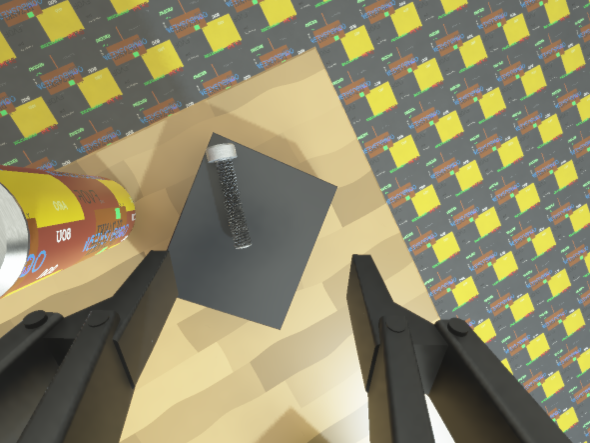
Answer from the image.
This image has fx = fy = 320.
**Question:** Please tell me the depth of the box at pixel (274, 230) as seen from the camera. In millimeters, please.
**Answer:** 223

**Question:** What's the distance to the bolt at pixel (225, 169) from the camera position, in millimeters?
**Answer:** 200

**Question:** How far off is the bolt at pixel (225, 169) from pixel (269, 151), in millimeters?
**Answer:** 60

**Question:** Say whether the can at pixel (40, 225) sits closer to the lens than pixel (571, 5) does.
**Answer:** Yes

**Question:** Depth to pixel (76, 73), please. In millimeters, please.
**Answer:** 898

